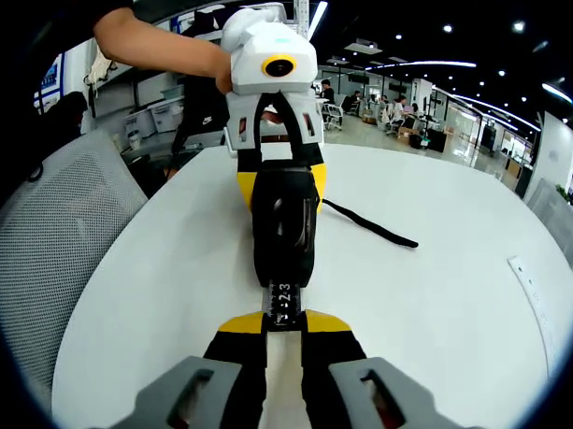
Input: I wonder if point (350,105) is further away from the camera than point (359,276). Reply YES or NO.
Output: YES
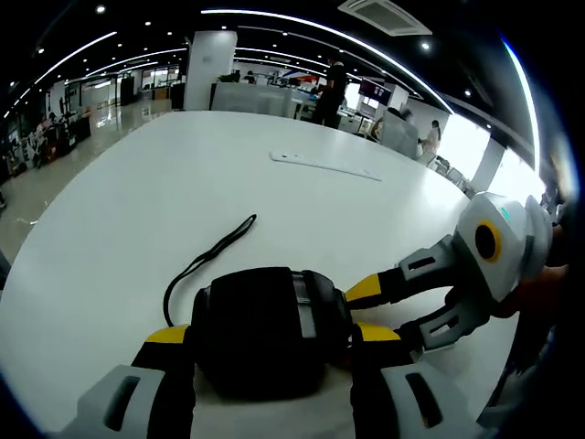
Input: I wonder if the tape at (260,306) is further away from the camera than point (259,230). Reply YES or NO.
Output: NO
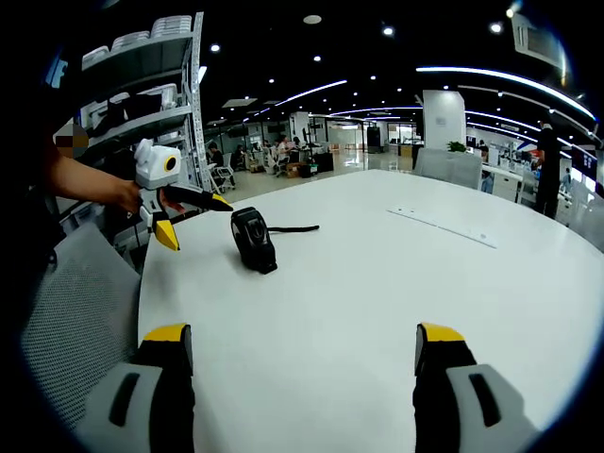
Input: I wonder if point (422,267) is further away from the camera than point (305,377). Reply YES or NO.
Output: YES
